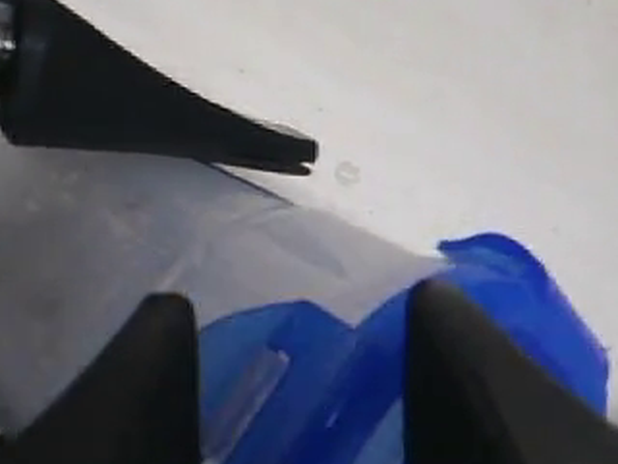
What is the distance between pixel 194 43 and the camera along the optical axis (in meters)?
0.270

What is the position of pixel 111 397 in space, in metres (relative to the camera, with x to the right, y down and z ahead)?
(-0.018, 0.015, 0.089)

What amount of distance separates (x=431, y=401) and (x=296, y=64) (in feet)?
0.608

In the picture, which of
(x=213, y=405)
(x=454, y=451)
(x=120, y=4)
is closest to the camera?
(x=454, y=451)

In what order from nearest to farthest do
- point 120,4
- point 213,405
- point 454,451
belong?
1. point 454,451
2. point 213,405
3. point 120,4

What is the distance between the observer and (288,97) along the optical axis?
27.4 centimetres

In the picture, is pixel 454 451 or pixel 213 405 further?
pixel 213 405

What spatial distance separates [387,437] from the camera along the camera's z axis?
0.399ft

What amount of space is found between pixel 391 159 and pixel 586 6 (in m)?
0.075

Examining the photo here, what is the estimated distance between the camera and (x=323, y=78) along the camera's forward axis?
0.275 m

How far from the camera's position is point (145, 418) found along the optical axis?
87 millimetres

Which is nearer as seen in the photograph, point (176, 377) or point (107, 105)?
point (176, 377)

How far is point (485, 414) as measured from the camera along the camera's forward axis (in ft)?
0.286

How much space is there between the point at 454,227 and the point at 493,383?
0.191 m

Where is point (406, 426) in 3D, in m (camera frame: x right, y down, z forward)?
(0.011, 0.023, 0.115)

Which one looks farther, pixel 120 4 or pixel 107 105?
pixel 120 4

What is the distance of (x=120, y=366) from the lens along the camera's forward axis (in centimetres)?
9.5

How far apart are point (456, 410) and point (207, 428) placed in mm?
42

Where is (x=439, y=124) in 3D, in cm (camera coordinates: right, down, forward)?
(3.8, -3.2, 28.0)

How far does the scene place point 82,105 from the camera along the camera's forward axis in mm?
137

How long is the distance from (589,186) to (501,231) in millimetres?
30

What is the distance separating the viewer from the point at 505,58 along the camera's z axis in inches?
11.12
